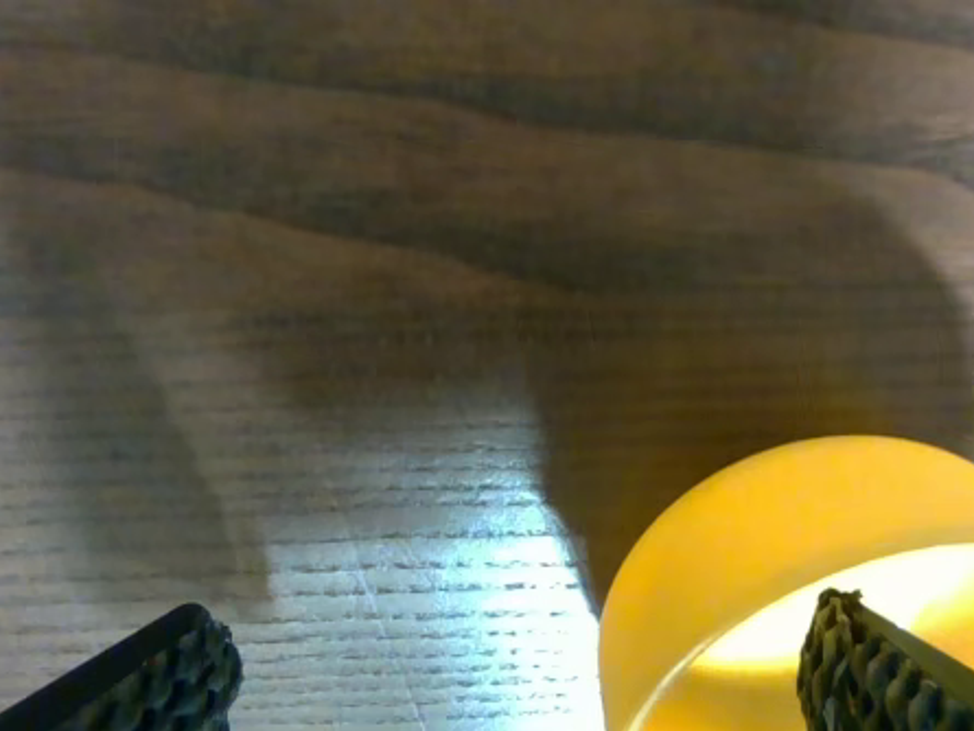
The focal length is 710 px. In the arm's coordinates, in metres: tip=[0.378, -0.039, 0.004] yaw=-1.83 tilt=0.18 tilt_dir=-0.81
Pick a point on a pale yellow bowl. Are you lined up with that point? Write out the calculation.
Pale yellow bowl: pixel (874, 515)
Where the gripper would land: (508, 588)
Gap right in the picture ~ 0.039 m
Gap up in the picture ~ 0.024 m
Picture right, in the arm's axes = (cos(yaw), sin(yaw)) = (cos(-1.83), sin(-1.83)) = (-0.256, -0.967)
Picture up, in the arm's axes = (-sin(yaw), cos(yaw)) = (0.967, -0.256)
Move = gap right * picture right + gap up * picture up = 0.039 * (-0.256, -0.967) + 0.024 * (0.967, -0.256) = (0.013, -0.044) m
Goal = tip + move = (0.378, -0.039) + (0.013, -0.044) = (0.391, -0.083) m
Length of the move = sqrt(0.013**2 + (-0.044)**2) = 0.046 m
Lined up (within 0.02 m)? 0.046 >= 0.02, so no
